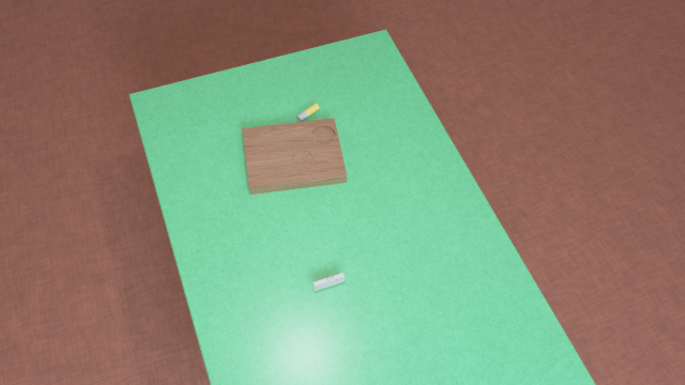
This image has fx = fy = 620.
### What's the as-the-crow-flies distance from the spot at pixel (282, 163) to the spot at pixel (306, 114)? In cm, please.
13

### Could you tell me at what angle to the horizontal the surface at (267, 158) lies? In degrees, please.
0

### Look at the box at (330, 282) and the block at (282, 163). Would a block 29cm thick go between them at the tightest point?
no

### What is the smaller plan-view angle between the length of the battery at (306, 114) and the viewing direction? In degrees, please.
42

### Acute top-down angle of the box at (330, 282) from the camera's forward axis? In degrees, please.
65

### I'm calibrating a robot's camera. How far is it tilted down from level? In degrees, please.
58

